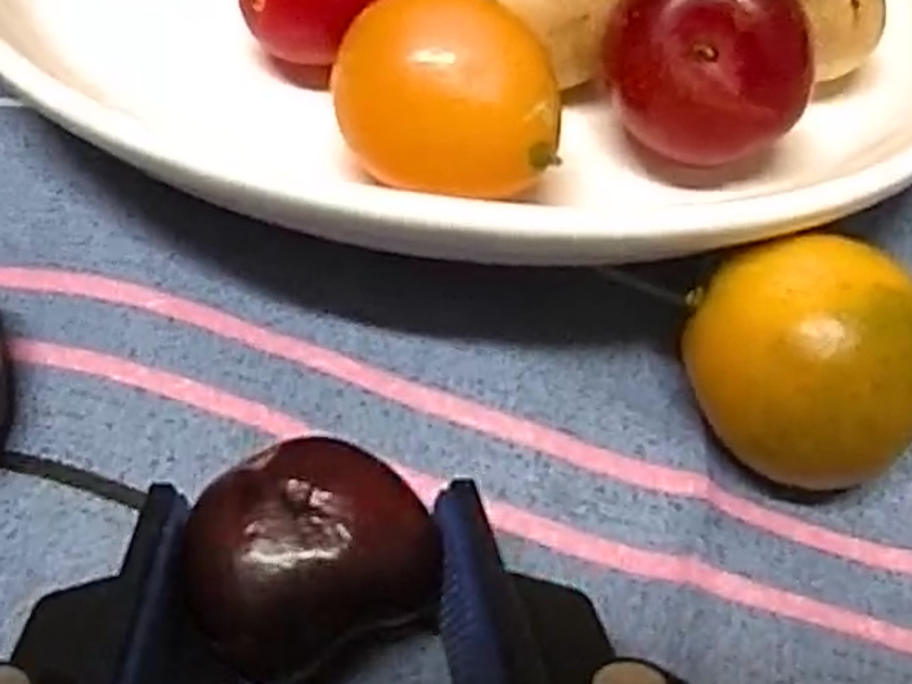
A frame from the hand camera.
1. Is the dark purple fruit at [307, 548] small enough across to fit a 6 cm opening?
yes
2. distance from camera to the larger dark red fruit at [707, 57]?
14.3 cm
